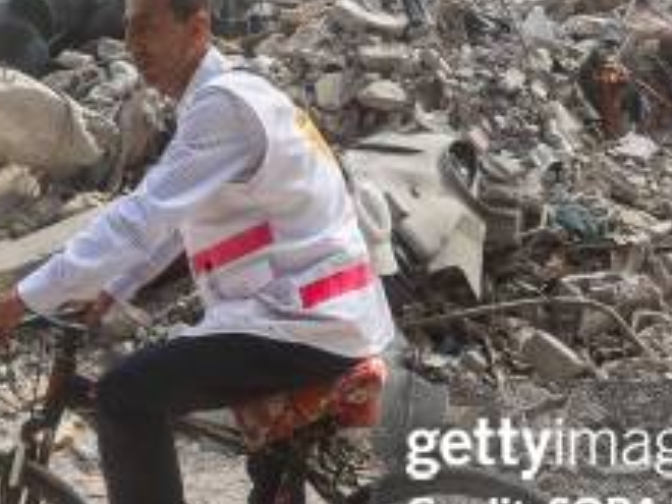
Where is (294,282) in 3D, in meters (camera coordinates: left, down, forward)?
(0.10, 0.07, 2.50)

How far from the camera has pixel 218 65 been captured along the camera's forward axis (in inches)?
99.9

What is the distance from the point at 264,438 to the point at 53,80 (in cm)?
578

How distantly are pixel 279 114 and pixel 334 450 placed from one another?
86cm

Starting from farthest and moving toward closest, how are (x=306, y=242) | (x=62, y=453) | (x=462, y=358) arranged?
(x=462, y=358), (x=62, y=453), (x=306, y=242)

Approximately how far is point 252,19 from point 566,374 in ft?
20.5

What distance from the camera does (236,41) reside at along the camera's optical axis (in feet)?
32.9

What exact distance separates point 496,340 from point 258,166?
3576 millimetres

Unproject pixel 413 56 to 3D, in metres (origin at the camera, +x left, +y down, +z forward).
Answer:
(-0.51, -1.34, 7.60)

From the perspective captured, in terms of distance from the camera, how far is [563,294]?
5938 mm

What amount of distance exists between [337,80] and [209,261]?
4.91 m

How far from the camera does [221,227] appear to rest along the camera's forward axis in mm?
2516

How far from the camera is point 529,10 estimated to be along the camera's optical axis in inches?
400

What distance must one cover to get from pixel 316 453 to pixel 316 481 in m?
0.07

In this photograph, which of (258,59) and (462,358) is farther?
(258,59)

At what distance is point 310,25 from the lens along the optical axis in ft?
30.4

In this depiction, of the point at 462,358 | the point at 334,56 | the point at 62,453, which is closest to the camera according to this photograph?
the point at 62,453

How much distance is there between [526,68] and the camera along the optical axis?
8255 mm

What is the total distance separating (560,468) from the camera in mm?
4878

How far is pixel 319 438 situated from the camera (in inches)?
107

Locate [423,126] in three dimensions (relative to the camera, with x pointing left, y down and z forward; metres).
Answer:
(-0.52, -0.78, 6.88)

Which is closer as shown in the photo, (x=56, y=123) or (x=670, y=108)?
(x=56, y=123)
